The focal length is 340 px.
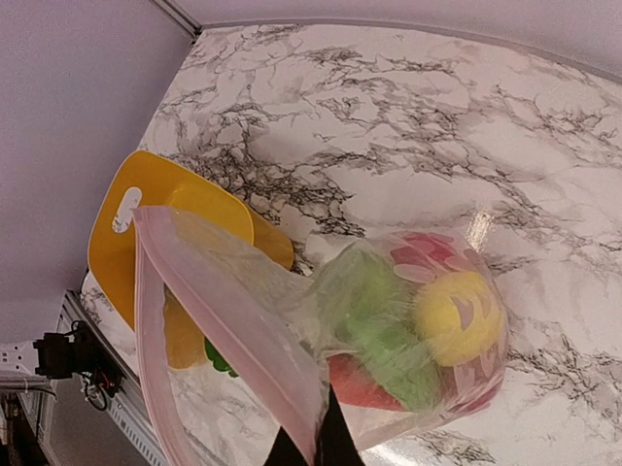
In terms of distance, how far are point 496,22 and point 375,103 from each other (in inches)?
8.66

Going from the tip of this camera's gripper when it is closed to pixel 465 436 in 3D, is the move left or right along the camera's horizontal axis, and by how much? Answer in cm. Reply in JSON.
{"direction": "right", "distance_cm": 17.5}

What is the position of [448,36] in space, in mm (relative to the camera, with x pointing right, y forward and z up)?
(211, 399, 281)

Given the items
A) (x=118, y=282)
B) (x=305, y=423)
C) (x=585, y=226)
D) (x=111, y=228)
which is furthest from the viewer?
(x=111, y=228)

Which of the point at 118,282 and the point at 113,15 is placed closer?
the point at 118,282

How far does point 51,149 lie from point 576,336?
92.2 centimetres

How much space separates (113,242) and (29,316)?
1.364ft

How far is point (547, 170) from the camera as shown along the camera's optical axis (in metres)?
0.31

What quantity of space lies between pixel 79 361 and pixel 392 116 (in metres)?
0.70

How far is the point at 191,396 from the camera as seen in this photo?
452 mm

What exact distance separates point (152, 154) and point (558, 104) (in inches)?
21.65

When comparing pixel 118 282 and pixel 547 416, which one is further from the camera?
pixel 118 282

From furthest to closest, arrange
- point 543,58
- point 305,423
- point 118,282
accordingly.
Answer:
point 118,282
point 543,58
point 305,423

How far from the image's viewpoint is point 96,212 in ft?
2.30

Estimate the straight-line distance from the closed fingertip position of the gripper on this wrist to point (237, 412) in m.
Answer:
0.39

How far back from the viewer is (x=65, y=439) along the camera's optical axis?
0.60 metres

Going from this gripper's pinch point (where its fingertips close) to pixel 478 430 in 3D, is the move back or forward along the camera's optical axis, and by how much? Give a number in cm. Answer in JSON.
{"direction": "forward", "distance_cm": 18.9}

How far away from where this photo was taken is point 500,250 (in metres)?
0.32

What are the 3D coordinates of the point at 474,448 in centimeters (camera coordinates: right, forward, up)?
(18.7, 27.9, -23.7)

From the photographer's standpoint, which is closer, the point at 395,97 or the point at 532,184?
the point at 532,184

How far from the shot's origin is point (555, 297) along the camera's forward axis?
281 mm

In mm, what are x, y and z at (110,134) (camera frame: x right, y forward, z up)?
(-446, 668, 222)

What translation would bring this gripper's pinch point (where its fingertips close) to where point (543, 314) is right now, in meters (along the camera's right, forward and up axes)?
(0.253, 0.189, -0.036)

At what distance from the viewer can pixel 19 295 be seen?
578 mm

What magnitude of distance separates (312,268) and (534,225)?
269mm

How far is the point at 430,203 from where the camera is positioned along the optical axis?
0.37 m

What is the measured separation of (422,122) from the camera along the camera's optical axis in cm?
39.1
